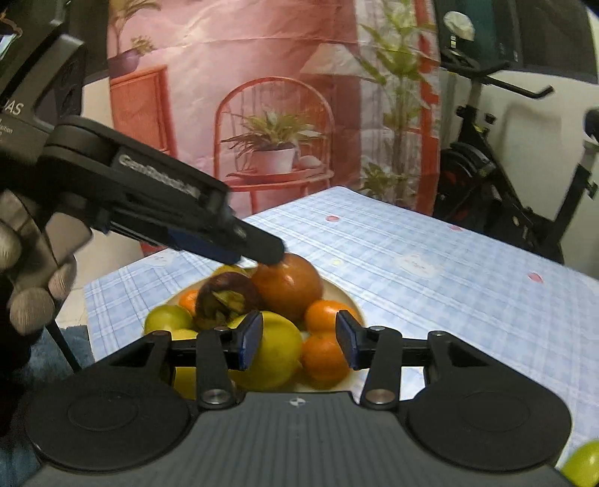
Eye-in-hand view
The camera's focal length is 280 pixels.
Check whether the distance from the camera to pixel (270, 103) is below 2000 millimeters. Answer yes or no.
Yes.

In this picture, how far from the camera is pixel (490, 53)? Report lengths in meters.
Around 1.036 meters.

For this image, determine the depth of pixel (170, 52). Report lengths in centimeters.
Depth: 70.9 centimeters.

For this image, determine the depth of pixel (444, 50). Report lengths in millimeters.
Depth: 933 millimeters.

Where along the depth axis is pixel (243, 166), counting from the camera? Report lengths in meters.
The camera is 0.959 meters from pixel (243, 166).

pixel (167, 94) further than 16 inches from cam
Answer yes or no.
Yes.

